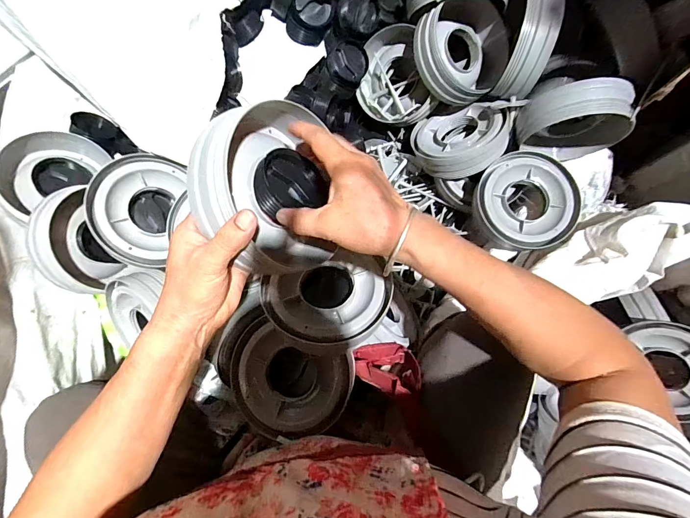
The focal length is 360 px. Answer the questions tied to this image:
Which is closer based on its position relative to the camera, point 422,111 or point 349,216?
point 349,216

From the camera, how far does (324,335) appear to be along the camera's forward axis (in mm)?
399

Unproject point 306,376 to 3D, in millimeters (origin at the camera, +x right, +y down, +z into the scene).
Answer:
(-51, 156, 470)

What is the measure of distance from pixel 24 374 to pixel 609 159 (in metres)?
1.015

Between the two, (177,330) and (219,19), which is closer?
(177,330)

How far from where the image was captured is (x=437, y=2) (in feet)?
1.806

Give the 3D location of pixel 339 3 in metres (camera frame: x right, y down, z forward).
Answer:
(-0.010, -0.427, 0.593)

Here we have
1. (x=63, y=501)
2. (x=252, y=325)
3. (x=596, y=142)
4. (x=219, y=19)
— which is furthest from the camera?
(x=596, y=142)

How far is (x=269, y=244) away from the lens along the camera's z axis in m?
0.345

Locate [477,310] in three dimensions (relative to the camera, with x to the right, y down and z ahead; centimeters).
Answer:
(10.7, 4.2, 28.9)

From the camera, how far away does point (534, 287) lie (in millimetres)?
285

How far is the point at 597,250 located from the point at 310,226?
1.636 ft

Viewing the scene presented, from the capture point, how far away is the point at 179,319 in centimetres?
28.1

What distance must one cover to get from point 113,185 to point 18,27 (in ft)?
0.826

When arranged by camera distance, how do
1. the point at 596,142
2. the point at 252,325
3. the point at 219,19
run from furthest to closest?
the point at 596,142 → the point at 219,19 → the point at 252,325

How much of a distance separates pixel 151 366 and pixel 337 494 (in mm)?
172

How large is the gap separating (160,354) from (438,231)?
244 millimetres

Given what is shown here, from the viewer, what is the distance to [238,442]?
45.9cm

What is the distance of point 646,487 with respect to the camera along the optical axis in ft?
0.629

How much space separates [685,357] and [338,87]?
2.476 ft

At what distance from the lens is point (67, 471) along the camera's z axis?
26.6 cm

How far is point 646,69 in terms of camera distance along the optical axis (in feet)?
1.721

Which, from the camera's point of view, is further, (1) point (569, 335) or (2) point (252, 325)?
(2) point (252, 325)
